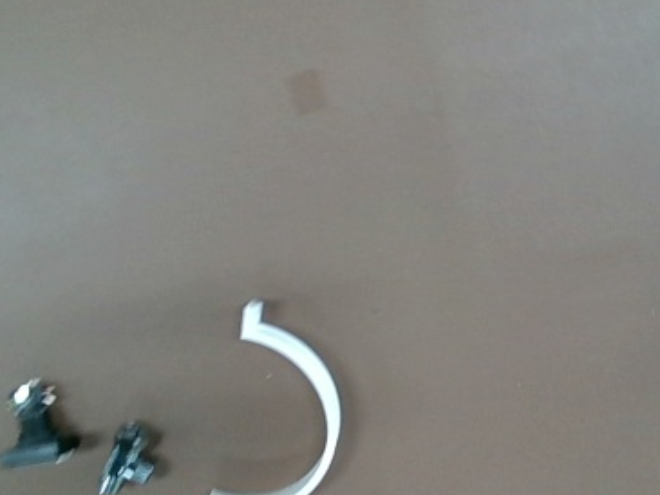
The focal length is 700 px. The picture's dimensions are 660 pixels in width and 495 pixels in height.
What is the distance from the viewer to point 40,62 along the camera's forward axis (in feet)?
1.83

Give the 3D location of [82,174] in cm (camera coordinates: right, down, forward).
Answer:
(-19.1, -5.6, 56.5)

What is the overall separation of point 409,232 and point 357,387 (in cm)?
13.3

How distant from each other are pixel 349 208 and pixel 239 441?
0.701ft

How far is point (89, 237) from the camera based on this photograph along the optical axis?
0.57 meters

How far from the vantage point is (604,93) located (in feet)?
1.66

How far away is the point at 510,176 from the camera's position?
1.716 ft

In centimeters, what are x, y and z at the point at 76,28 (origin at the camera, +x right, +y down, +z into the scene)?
(-18.9, -16.5, 55.0)

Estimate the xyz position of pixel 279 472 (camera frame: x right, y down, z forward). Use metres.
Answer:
(-0.041, 0.187, 0.579)

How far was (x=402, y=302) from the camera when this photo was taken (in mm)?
547

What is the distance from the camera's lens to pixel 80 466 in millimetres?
600

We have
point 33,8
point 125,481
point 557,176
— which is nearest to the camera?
point 557,176

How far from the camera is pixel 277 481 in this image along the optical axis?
1.905 ft

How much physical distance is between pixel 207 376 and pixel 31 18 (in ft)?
1.00

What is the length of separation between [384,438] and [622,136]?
30.1cm

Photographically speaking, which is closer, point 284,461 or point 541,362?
point 541,362

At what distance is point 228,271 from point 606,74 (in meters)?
0.32

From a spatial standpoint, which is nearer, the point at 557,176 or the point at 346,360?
the point at 557,176

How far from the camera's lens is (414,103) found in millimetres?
525

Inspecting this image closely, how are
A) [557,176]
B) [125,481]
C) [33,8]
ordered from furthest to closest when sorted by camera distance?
1. [125,481]
2. [33,8]
3. [557,176]

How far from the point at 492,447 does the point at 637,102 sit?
291 millimetres

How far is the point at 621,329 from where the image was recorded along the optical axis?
52.7 cm
